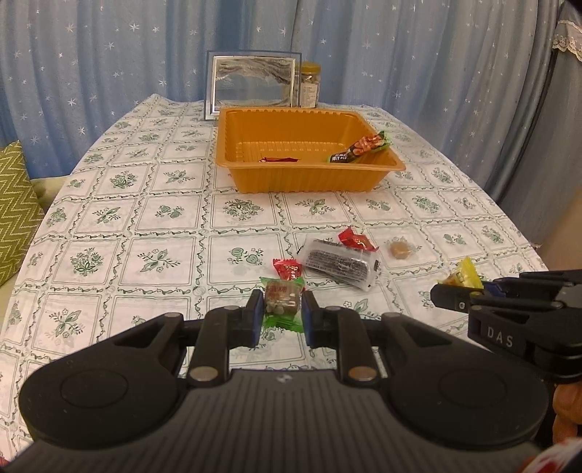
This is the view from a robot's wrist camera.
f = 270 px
[request] Which is nearer to us in this shot, the spot at (366,40) or the brown caramel at (399,250)?
[reply] The brown caramel at (399,250).
[request] Ranking the green-wrapped brown candy at (282,297) and the orange tray at (309,179) by distance from the camera, which comes out farther?
[reply] The orange tray.
[request] Is it the long snack bar at (359,147) or the yellow-lidded jar at (309,84) that's farther from the camera?
[reply] The yellow-lidded jar.
[request] Estimate the camera's range to the spot at (129,104).
[reply] Approx. 71.0 cm.
[request] how far apart the spot at (477,250) and the yellow-lidded jar at (309,84)
[reply] Approx. 53.7 cm.
